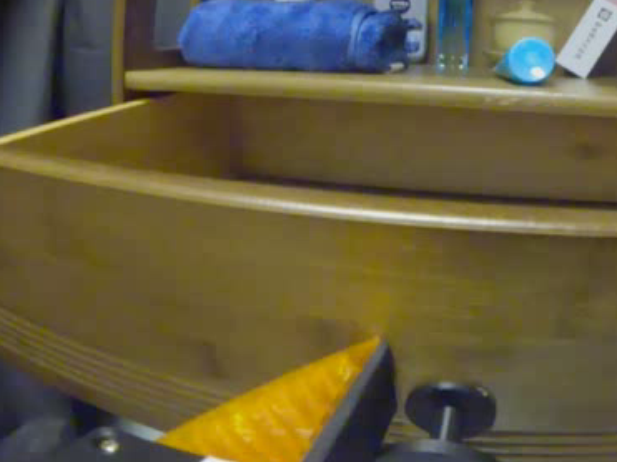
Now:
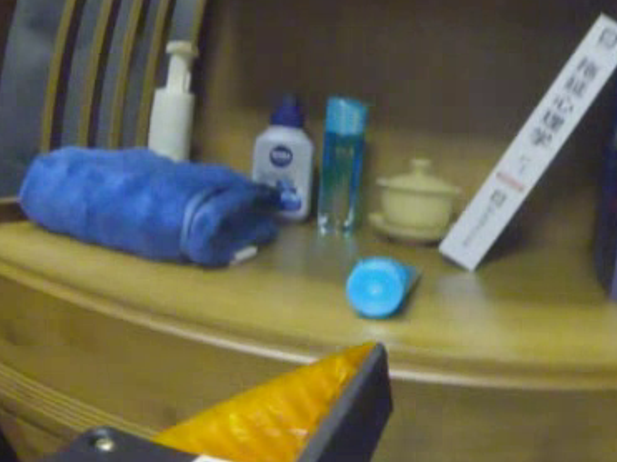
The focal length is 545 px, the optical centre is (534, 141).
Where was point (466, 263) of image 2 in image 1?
[579, 72]
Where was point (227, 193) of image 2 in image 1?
[378, 15]
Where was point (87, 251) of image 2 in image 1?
[253, 72]
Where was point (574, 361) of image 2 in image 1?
out of view
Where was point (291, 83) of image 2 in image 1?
out of view
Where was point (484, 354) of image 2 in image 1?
out of view
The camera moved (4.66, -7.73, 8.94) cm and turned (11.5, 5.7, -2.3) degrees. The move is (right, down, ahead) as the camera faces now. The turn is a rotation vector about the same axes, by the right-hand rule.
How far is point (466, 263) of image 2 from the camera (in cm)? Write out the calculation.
In image 1: (579, 72)
Lens distortion: too large to triangulate
Depth by eye ~ 41.1 cm
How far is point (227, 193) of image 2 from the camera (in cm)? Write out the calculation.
In image 1: (378, 15)
Lens distortion: too large to triangulate
Depth by eye ~ 32.6 cm
